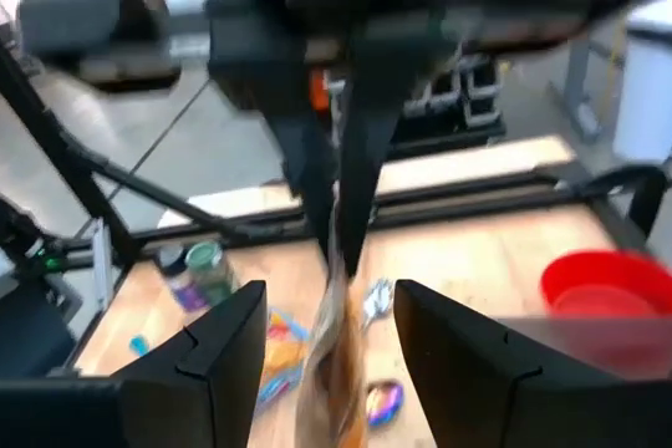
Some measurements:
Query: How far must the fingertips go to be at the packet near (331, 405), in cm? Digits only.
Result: 3.2
